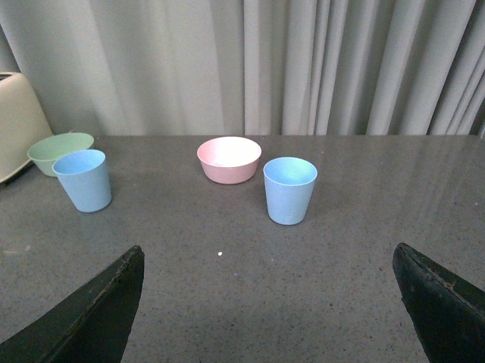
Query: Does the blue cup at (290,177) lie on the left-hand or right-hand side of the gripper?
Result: right
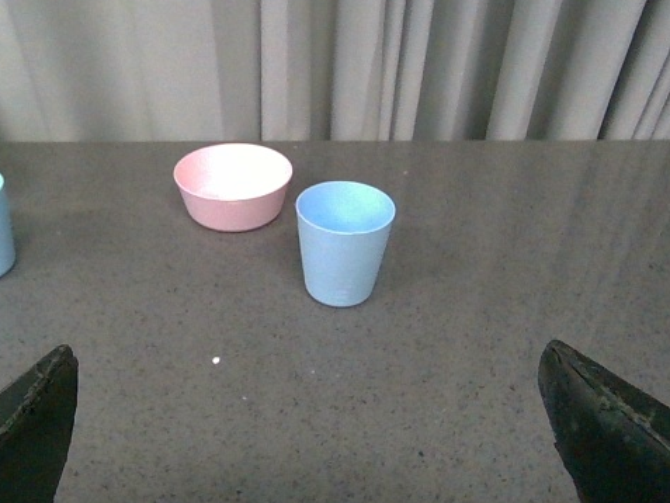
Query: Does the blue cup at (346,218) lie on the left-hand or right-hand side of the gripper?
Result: right
